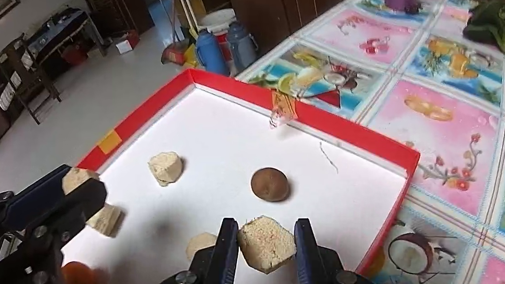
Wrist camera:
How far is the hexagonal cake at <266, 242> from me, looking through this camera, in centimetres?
11.1 cm
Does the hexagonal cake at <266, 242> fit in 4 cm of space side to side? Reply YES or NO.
YES
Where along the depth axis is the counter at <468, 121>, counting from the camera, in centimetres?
21.1 cm
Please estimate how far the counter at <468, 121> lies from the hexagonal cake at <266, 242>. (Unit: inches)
9.1 in
